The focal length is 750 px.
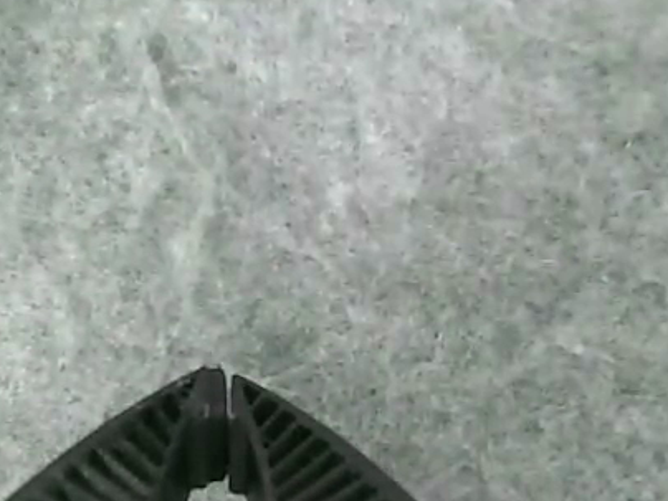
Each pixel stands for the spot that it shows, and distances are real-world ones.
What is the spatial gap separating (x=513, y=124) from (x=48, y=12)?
0.108 m

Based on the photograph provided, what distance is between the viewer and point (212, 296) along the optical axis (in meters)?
0.160

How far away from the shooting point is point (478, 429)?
15.9 cm

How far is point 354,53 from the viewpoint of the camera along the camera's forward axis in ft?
0.559

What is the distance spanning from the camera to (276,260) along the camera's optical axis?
162mm

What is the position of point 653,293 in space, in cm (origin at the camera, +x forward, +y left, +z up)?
(16.5, -6.6, -0.9)

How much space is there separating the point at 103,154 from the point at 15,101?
0.95 inches

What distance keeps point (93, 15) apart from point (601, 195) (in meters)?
0.119

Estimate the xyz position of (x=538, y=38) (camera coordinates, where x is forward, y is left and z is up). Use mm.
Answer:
(173, -45, 47)

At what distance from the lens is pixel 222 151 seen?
0.542 feet

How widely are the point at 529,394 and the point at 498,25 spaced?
81 millimetres

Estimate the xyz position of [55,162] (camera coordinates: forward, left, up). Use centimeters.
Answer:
(16.3, 6.2, 2.0)

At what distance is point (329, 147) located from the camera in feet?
0.547

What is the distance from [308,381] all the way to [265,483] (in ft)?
0.182

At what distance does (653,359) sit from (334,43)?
9.5 cm

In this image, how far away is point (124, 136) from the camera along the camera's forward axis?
0.165m

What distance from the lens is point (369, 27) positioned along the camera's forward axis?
0.171m

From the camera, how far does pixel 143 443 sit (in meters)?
0.110
